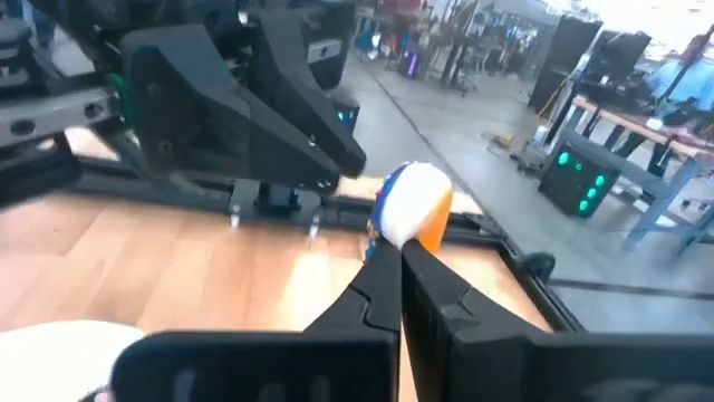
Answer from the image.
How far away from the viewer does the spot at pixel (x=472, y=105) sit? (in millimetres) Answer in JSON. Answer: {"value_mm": 5089}
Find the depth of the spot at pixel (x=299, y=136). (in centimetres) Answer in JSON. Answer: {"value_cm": 14.0}
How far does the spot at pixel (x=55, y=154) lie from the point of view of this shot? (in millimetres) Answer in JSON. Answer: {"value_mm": 137}
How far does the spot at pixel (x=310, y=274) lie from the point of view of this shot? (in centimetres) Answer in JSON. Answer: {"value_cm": 43.9}
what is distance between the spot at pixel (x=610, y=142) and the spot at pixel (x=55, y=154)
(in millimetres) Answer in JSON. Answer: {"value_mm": 4111}
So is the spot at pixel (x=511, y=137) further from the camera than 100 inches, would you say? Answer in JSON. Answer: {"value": true}
